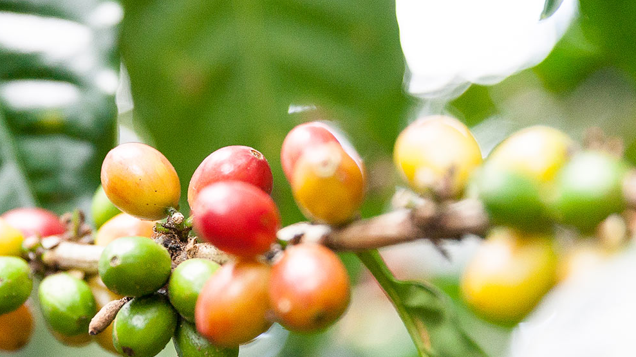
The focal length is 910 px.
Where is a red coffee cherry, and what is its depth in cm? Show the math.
Pixel: (235, 219)
Opposite edges: (196, 202), (275, 234)
Size in the image = sqrt((275 - 196)^2 + (234 - 202)^2) = 85 px
Physical size: about 1.5 cm
Distance from the camera = focal length * physical size / size in the image = 910 * 1.5 / 85 = 16.1 cm
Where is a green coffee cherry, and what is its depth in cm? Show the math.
Pixel: (589, 190)
Opposite edges: (565, 224), (613, 157)
Size in the image = sqrt((613 - 565)^2 + (224 - 157)^2) = 82 px
Physical size: about 1.4 cm
Distance from the camera = focal length * physical size / size in the image = 910 * 1.4 / 82 = 15.5 cm
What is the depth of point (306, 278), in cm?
16.0
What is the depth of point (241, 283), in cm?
16.7
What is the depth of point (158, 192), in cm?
18.9
